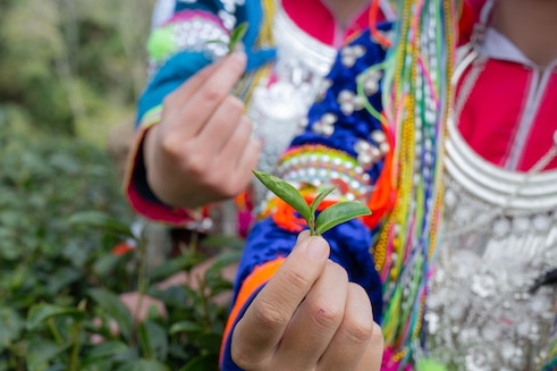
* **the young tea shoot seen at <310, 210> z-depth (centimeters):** 63.3
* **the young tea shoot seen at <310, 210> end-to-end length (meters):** 0.069
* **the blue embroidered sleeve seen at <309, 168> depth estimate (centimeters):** 82.8
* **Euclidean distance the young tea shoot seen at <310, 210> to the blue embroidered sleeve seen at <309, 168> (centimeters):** 19.9
